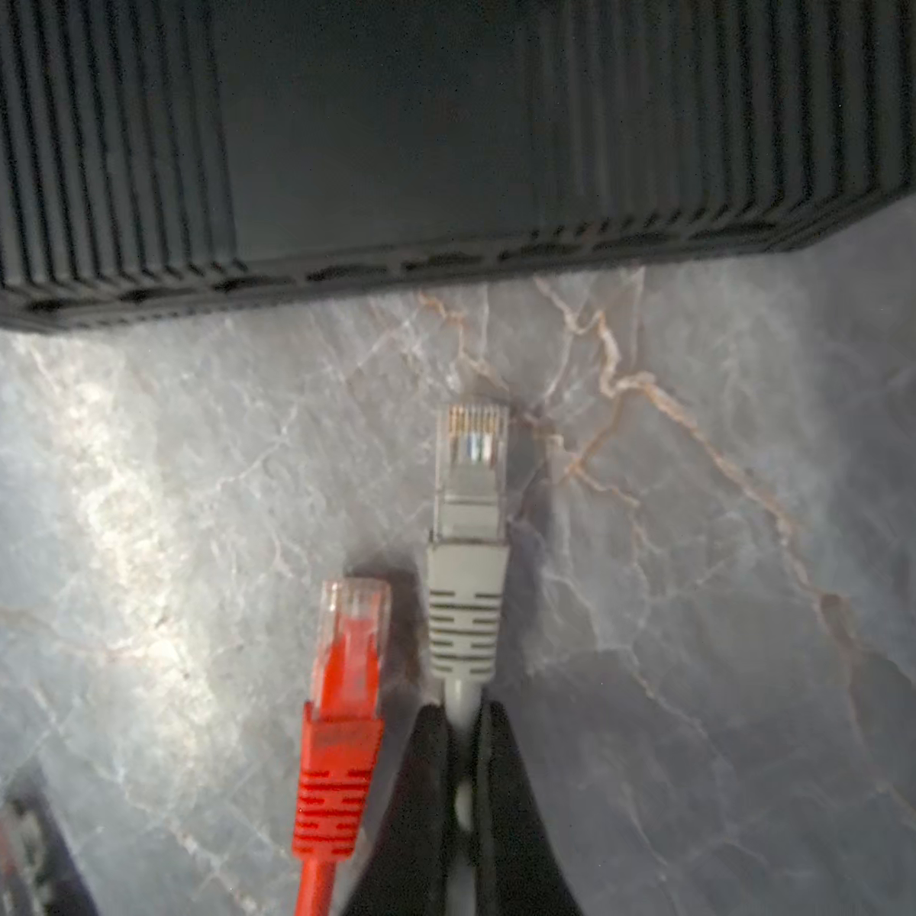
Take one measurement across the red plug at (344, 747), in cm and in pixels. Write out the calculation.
True size ~ 1.3 cm
Edge pixels: (302, 744), (377, 751)
Apparent size = sqrt((377 - 302)**2 + (751 - 744)**2) = 75 px
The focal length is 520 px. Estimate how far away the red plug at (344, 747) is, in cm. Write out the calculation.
Depth = focal length * true size / apparent size = 520 * 1.3 / 75 = 9.0 cm
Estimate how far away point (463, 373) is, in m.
0.09
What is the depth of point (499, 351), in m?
0.09
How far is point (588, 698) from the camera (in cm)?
9.8
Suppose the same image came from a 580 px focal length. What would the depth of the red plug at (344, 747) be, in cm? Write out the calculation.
Depth = focal length * true size / apparent size = 580 * 1.3 / 75 = 10.1 cm
